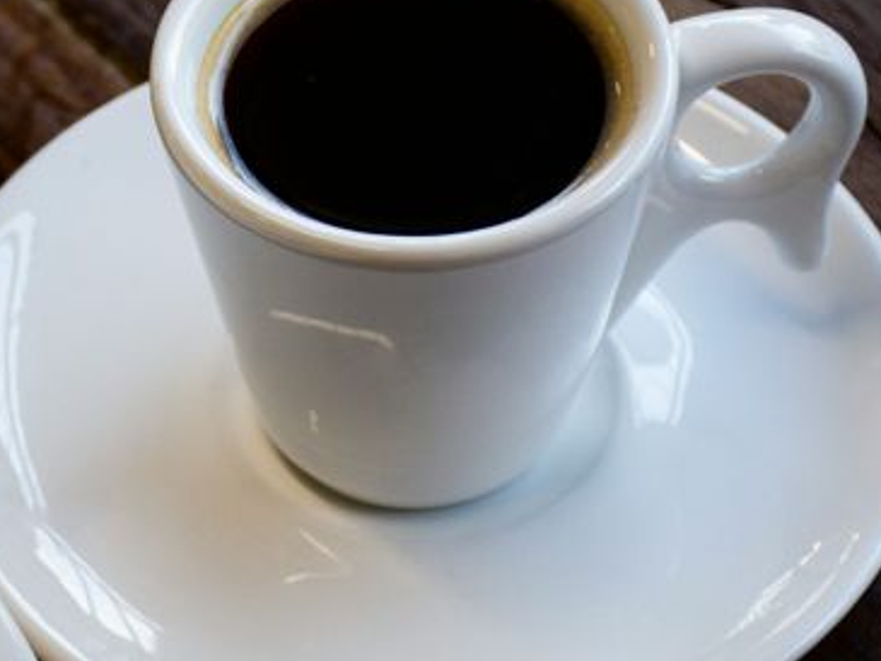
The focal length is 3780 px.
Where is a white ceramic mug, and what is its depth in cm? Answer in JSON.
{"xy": [488, 295], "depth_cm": 41.0}
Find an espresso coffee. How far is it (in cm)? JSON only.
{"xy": [416, 88], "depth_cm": 42.6}
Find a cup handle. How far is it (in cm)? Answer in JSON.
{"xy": [773, 174], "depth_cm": 44.0}
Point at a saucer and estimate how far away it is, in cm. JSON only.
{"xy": [380, 601], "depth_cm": 44.7}
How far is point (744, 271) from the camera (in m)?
0.47
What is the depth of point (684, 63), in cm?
42.1
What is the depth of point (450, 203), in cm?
41.8
